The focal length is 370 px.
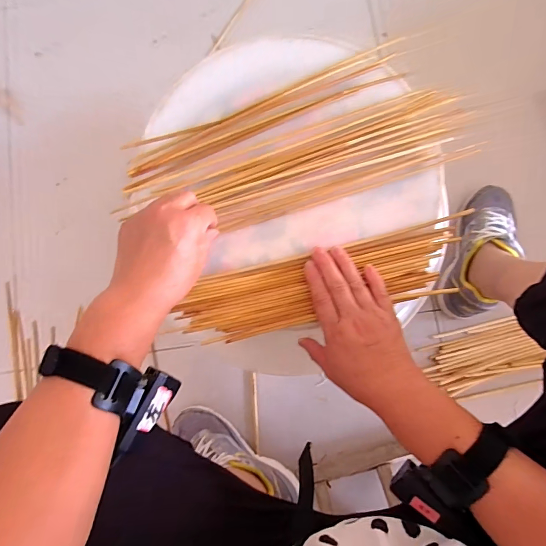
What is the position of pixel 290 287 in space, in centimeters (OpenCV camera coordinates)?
(1.8, 1.5, 38.2)

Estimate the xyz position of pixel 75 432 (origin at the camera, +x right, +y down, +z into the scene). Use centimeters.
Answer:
(-13.6, 11.0, 25.2)

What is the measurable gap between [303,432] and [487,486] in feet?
1.377

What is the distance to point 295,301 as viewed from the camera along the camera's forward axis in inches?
14.92

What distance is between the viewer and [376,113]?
1.357ft

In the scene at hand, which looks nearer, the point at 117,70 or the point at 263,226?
the point at 263,226

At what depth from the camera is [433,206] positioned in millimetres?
402

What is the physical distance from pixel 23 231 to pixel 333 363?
0.698 m

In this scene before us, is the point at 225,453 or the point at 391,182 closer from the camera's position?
the point at 391,182

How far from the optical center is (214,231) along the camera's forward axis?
1.259ft

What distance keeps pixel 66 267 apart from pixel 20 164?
0.230 m

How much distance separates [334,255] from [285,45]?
10.08 inches

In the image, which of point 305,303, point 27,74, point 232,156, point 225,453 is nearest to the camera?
point 305,303

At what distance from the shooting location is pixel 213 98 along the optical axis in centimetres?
42.2

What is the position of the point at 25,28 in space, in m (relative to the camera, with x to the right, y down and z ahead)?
(-0.567, -0.560, 0.839)

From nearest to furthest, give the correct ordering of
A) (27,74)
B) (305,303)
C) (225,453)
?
(305,303)
(225,453)
(27,74)

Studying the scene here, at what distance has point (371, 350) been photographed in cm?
34.3

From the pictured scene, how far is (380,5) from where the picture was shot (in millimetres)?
786

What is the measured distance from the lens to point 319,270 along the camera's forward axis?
37.5 centimetres

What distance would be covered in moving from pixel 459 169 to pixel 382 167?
52.2 centimetres

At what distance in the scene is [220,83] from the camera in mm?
421

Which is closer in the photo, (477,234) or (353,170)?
(353,170)

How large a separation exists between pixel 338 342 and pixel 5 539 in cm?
28.0
